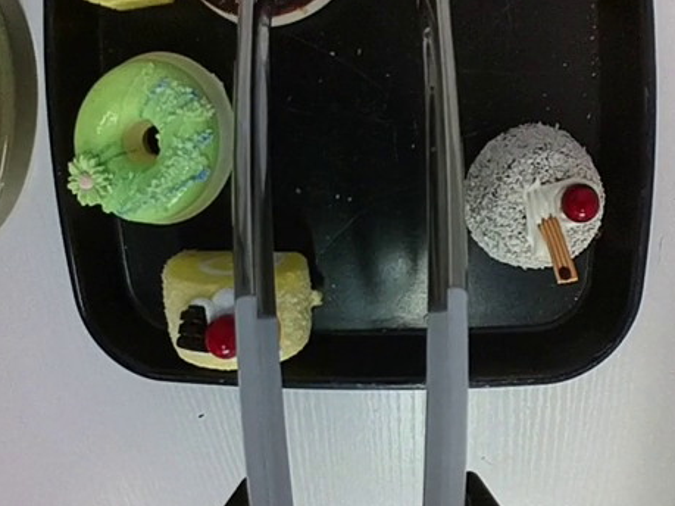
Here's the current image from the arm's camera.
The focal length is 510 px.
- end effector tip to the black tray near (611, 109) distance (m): 0.166
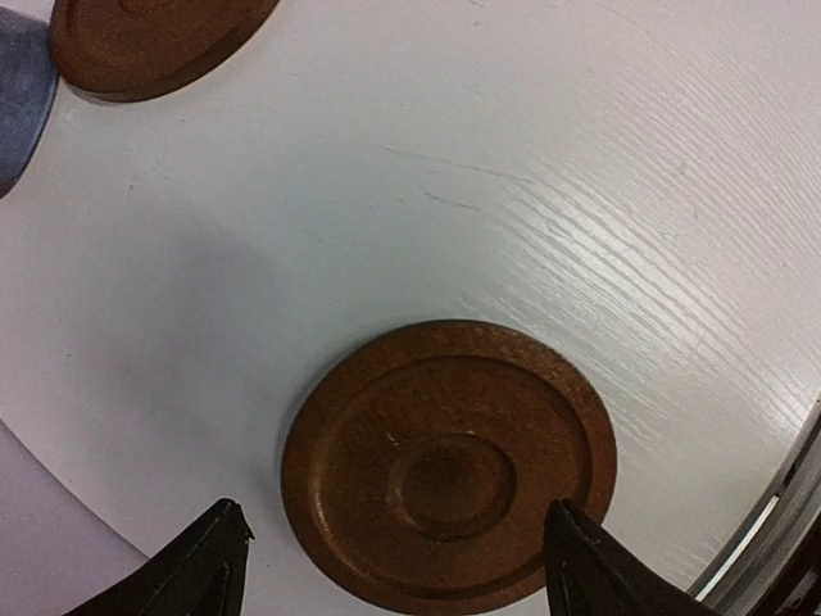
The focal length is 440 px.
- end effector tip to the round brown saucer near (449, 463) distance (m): 0.042
